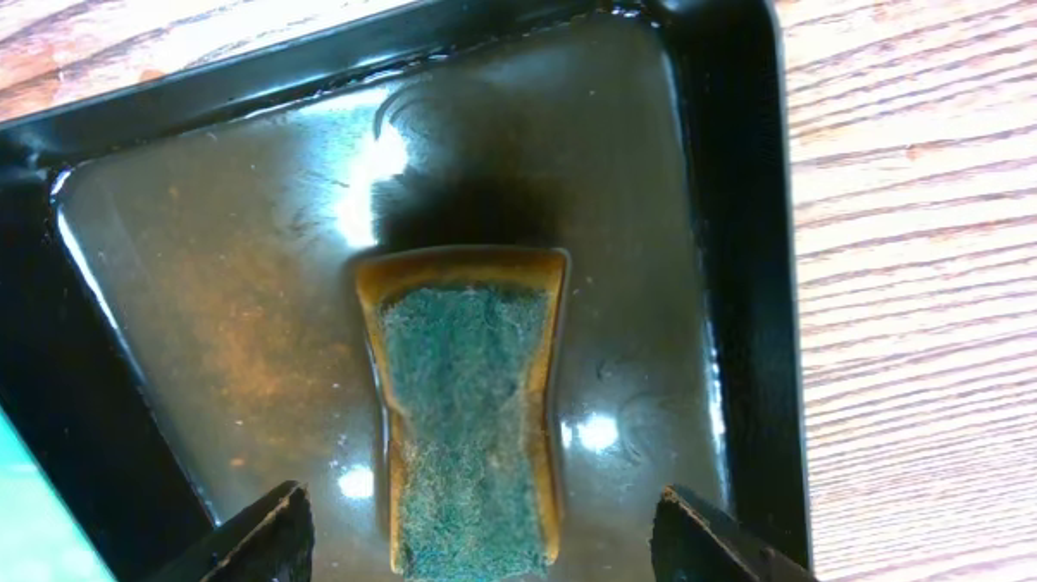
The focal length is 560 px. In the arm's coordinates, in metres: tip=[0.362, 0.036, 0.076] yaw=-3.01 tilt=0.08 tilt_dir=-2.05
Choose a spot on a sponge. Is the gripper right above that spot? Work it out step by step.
Sponge: pixel (460, 302)
Where the gripper would land: (472, 373)
Offset right in the picture ≈ -0.003 m
Offset up in the picture ≈ 0.020 m
Picture right, in the arm's axes = (cos(yaw), sin(yaw)) = (cos(-3.01), sin(-3.01)) = (-0.991, -0.131)
Picture up, in the arm's axes = (-sin(yaw), cos(yaw)) = (0.131, -0.991)
Move = offset right × picture right + offset up × picture up = -0.003 × (-0.991, -0.131) + 0.020 × (0.131, -0.991) = (0.006, -0.019) m
Target = tip + move = (0.362, 0.036) + (0.006, -0.019) = (0.368, 0.017) m
Distance to move = √(0.006² + (-0.019)²) = 0.01992 m
Lined up (within 0.02 m)? 0.01992 < 0.02, so yes
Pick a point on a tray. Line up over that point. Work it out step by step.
Tray: pixel (162, 214)
Where the gripper would land: (472, 373)
Offset right in the picture ≈ -0.086 m
Offset up in the picture ≈ 0.036 m
Picture right, in the arm's axes = (cos(yaw), sin(yaw)) = (cos(-3.01), sin(-3.01)) = (-0.991, -0.131)
Picture up, in the arm's axes = (-sin(yaw), cos(yaw)) = (0.131, -0.991)
Move = offset right × picture right + offset up × picture up = -0.086 × (-0.991, -0.131) + 0.036 × (0.131, -0.991) = (0.090, -0.024) m
Target = tip + move = (0.362, 0.036) + (0.090, -0.024) = (0.452, 0.012) m
Distance to move = √(0.090² + (-0.024)²) = 0.093 m
Lined up before the move (within 0.02 m)? 0.093 ≥ 0.02, so no
